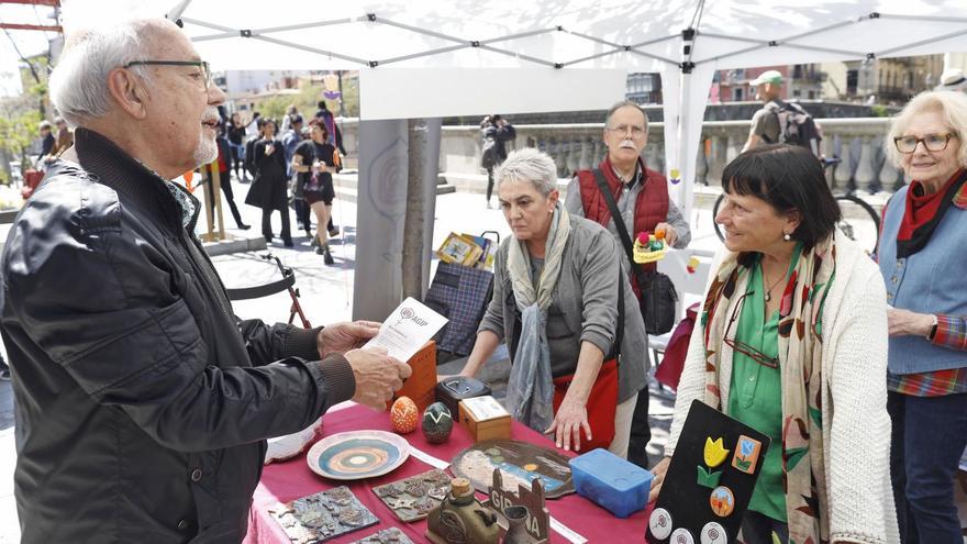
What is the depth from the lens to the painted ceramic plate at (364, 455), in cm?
210.9
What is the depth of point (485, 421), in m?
2.213
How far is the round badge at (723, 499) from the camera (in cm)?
147.9
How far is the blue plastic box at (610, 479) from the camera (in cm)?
178.2
